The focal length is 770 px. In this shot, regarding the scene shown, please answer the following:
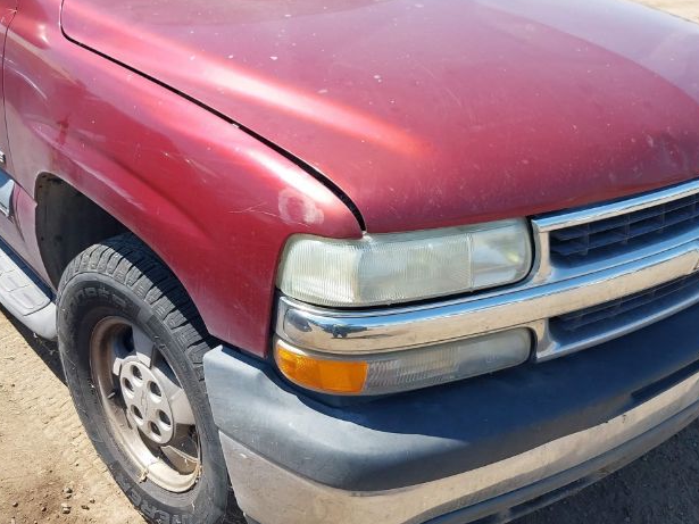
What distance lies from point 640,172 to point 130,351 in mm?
1498

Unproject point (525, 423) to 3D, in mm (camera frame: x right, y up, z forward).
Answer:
(361, -331, 1582)

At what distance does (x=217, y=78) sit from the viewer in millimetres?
1739

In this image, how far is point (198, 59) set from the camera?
181 centimetres

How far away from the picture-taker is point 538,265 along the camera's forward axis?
1.58 metres

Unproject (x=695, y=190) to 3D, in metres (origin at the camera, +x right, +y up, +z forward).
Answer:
(0.81, 0.17, 1.76)

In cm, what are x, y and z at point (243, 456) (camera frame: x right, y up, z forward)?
(-22, -41, 168)

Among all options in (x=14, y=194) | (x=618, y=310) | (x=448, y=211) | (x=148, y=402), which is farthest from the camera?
(x=14, y=194)

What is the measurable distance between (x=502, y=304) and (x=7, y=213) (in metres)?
1.86

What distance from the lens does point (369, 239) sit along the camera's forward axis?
57.7 inches

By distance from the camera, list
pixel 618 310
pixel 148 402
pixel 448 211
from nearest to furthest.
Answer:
pixel 448 211 → pixel 618 310 → pixel 148 402

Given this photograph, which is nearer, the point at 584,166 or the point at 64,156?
the point at 584,166

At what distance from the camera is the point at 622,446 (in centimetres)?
185

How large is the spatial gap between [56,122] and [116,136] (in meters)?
0.35

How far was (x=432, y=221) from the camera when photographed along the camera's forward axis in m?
1.49

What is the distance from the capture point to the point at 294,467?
61.8 inches

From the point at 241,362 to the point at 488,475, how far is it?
0.57 m

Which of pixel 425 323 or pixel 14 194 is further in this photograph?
pixel 14 194

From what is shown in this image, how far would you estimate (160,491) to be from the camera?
88.8 inches

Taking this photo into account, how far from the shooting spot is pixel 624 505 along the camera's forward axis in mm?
2474

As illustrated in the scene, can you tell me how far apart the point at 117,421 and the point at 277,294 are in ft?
3.61

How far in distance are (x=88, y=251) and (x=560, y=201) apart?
128cm

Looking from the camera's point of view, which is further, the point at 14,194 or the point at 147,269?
the point at 14,194
